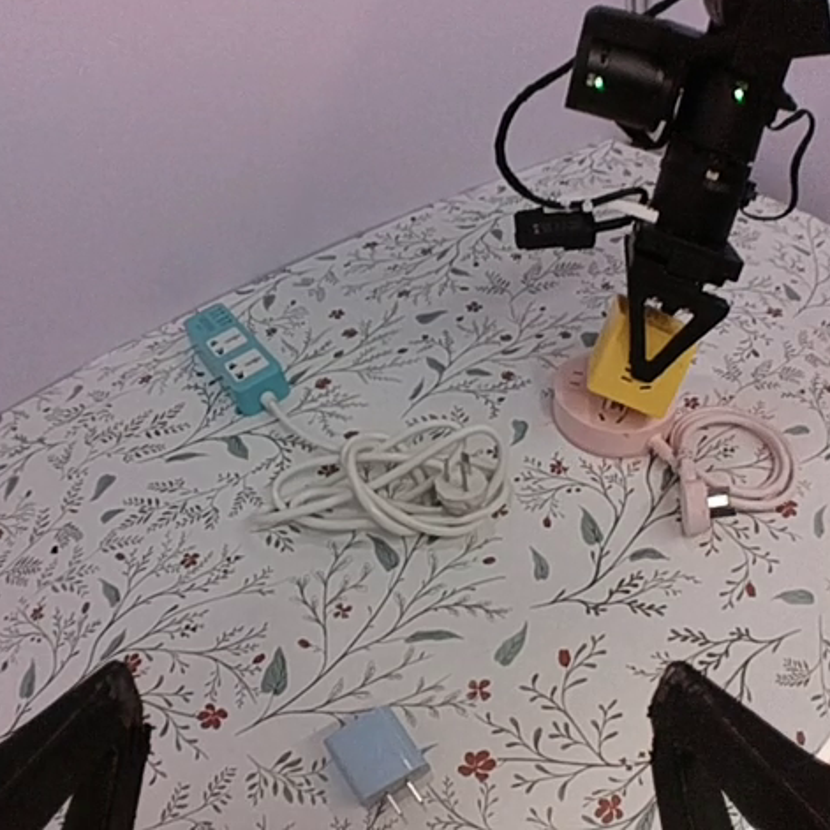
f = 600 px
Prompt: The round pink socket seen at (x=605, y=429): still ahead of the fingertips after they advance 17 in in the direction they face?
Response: No

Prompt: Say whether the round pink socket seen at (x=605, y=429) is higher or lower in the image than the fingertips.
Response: Higher

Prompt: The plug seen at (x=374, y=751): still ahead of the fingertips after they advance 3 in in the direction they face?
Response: Yes

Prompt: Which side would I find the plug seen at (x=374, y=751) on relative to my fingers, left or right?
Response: left

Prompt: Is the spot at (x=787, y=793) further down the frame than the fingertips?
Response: Yes

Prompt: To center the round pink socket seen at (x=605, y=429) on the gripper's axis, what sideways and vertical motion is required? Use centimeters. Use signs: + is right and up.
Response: [+15, -11]

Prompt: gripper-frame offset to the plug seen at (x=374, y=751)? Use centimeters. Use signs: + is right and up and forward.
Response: [-1, -20, +11]

